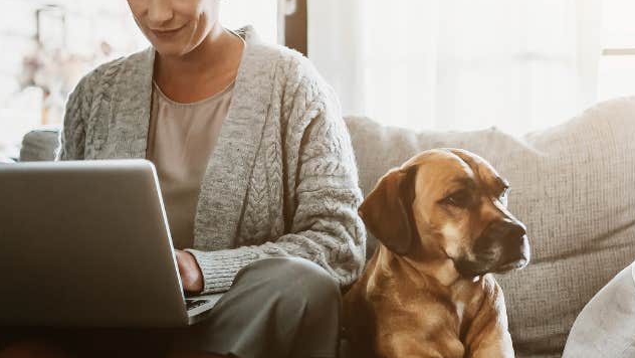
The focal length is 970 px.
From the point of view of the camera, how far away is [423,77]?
9.13ft

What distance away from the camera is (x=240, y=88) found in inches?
70.1

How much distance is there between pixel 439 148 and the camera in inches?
76.7

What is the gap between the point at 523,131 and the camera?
2.67 m

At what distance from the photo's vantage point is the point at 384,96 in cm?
284

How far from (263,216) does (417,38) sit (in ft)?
4.03

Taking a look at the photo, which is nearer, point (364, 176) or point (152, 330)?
point (152, 330)

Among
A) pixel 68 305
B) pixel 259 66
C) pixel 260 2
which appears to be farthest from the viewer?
pixel 260 2

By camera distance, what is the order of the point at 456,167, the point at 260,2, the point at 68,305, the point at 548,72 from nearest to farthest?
1. the point at 68,305
2. the point at 456,167
3. the point at 548,72
4. the point at 260,2

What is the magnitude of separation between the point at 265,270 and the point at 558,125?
82 centimetres

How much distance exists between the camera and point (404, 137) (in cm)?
204

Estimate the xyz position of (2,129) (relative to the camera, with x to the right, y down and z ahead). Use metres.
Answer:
(-1.30, -0.20, 4.11)

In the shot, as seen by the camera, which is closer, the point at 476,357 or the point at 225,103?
the point at 476,357

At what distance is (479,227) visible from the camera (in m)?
1.48

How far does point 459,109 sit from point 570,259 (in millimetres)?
980

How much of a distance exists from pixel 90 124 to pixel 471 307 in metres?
0.85

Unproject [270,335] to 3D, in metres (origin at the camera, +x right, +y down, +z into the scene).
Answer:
(-0.06, 0.22, 1.35)

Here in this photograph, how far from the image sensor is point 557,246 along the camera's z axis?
183 cm

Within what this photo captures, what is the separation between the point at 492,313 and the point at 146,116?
0.75 meters

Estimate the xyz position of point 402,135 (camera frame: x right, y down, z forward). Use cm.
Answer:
(18, -9, 204)

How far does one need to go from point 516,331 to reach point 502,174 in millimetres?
307

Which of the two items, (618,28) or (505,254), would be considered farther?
(618,28)

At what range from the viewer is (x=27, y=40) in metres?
4.17
